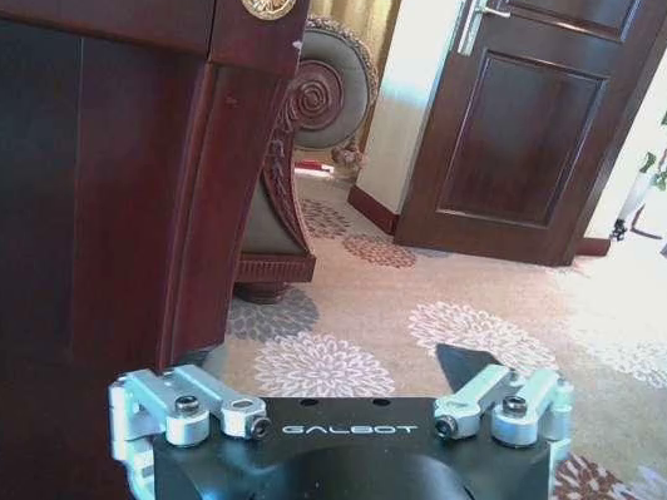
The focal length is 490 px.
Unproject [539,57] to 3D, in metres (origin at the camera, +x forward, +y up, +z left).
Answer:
(1.838, 0.718, -0.765)

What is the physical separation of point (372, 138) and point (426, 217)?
21.03 inches

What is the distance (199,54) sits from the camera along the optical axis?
34.1cm

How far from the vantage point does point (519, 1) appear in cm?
175.1

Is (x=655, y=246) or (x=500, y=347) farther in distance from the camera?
(x=655, y=246)

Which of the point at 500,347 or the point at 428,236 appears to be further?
the point at 428,236

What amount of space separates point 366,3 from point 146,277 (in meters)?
2.494

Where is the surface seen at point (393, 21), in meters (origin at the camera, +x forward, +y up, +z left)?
(2.596, 1.214, -0.316)

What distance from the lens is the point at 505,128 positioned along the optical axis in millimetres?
1933

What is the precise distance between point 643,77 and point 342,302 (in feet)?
5.109

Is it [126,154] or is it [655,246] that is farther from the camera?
[655,246]

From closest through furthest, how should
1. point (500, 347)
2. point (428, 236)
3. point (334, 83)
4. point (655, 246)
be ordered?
point (334, 83), point (500, 347), point (428, 236), point (655, 246)

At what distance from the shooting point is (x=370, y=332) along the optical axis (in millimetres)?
1338

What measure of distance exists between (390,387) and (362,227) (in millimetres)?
1095

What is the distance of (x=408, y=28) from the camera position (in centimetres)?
211.0

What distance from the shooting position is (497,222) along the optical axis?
208.9 cm

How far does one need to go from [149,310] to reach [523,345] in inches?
50.05

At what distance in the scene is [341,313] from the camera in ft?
4.575

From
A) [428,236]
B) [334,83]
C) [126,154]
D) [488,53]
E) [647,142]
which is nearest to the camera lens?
[126,154]

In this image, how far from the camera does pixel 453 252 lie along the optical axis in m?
2.104

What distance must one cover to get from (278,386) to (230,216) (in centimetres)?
67.0

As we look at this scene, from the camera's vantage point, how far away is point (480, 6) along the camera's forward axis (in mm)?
1724

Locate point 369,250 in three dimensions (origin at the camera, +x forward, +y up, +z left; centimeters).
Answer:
(191.3, 0.0, -13.7)
